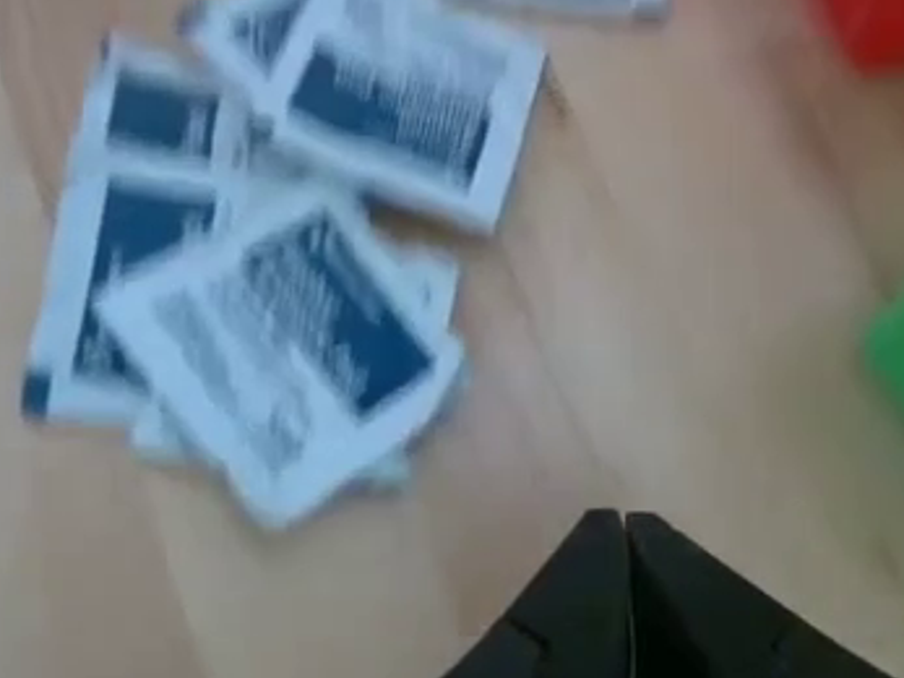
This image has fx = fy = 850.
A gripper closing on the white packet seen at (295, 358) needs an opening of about 4.8 cm.
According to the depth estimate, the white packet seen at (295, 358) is 15.2 cm from the camera.
